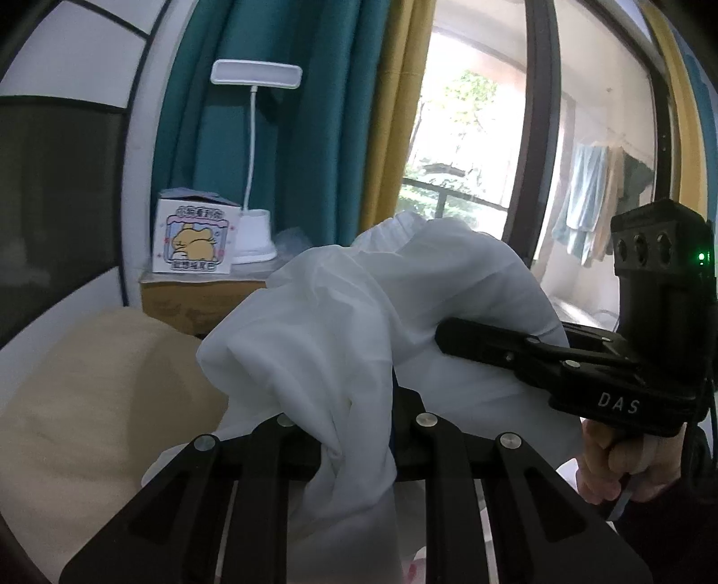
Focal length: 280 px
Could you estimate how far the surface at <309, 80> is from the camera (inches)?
13.3 in.
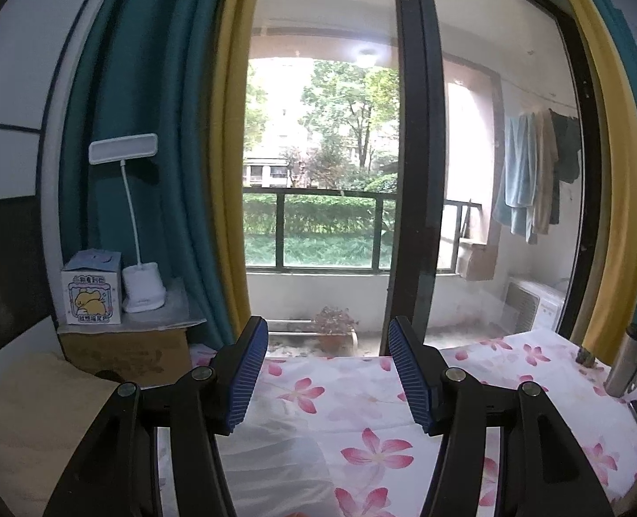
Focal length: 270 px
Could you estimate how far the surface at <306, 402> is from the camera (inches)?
17.5 in.
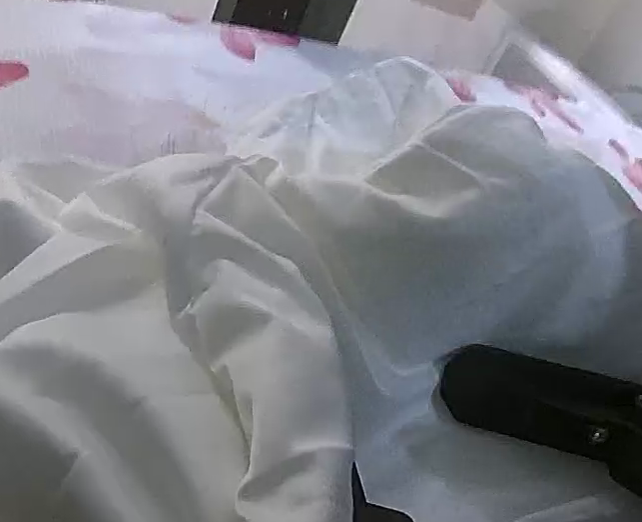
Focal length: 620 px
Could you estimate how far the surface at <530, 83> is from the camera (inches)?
83.2 in.
